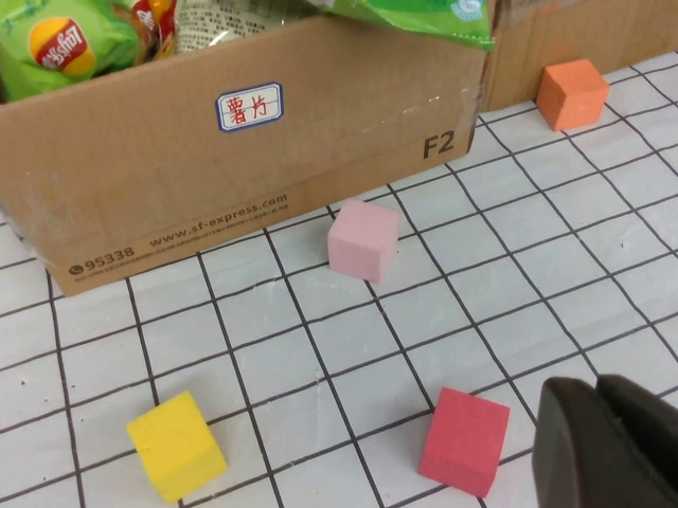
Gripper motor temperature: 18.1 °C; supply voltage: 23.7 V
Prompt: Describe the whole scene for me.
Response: A few small coloured blocks are spread out on a white surface with a grid of black lines. Behind them is a cardboard box holding snack bags, and part of a dark gripper shows in the bottom right corner.

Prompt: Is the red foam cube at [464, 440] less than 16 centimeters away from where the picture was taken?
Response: no

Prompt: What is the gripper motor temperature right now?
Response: The gripper motor temperature is 18.1 °C.

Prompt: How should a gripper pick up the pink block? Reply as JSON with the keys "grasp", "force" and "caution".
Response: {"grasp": "close the fingers on two opposite sides from above", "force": "gentle", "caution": "avoid bumping the cardboard box just behind it"}

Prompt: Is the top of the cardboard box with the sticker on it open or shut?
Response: The top of the box is open.

